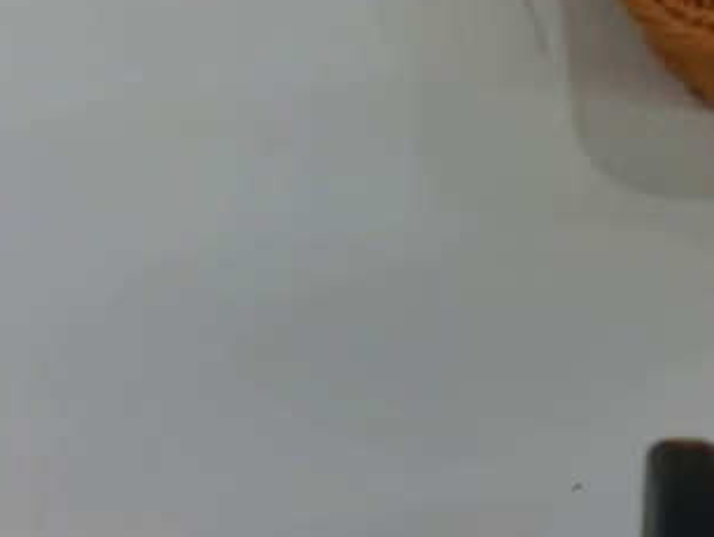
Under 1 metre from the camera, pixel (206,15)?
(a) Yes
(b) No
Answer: a
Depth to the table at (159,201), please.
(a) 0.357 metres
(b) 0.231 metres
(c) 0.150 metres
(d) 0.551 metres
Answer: d
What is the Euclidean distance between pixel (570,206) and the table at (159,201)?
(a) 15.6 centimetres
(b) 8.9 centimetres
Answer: a
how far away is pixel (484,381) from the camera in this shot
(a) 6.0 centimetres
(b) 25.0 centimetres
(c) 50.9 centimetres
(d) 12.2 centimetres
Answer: c
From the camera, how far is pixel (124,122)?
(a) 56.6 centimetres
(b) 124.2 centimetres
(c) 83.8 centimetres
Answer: a
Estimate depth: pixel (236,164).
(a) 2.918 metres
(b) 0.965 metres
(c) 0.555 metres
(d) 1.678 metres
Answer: c
